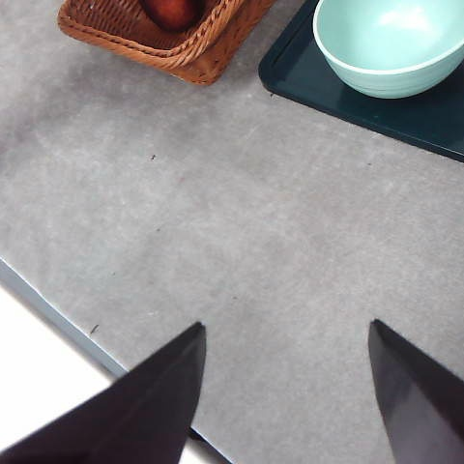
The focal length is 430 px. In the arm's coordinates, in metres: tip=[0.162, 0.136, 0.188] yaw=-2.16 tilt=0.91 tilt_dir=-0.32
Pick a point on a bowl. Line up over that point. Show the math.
Bowl: at (391, 48)
Going straight down, the gripper lands at: (375, 405)
Gap right in the picture ≈ 0.042 m
Gap up in the picture ≈ 0.276 m
Picture right, in the arm's axes = (cos(yaw), sin(yaw)) = (cos(-2.16), sin(-2.16)) = (-0.556, -0.831)
Picture up, in the arm's axes = (-sin(yaw), cos(yaw)) = (0.831, -0.556)
Move = gap right × picture right + gap up × picture up = 0.042 × (-0.556, -0.831) + 0.276 × (0.831, -0.556) = (0.206, -0.188) m
Target = tip + move = (0.162, 0.136) + (0.206, -0.188) = (0.368, -0.052) m
Length of the move = √(0.206² + (-0.188)²) = 0.279 m
Lined up before moving (within 0.02 m)? 0.279 ≥ 0.02, so no
